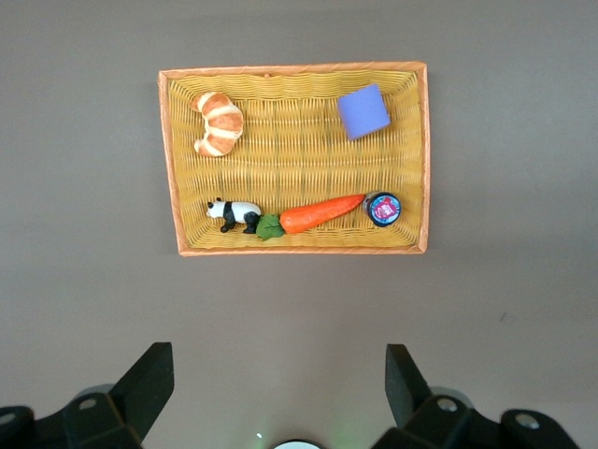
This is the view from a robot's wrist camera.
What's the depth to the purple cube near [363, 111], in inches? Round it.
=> Somewhere near 21 inches.
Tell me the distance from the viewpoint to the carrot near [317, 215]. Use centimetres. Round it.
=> About 59 centimetres from the camera.
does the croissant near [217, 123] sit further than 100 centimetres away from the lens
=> No
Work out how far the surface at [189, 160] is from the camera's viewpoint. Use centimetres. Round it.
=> 59 centimetres.
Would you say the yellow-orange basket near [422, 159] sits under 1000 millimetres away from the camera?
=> Yes
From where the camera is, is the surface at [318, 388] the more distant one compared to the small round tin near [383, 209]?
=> Yes
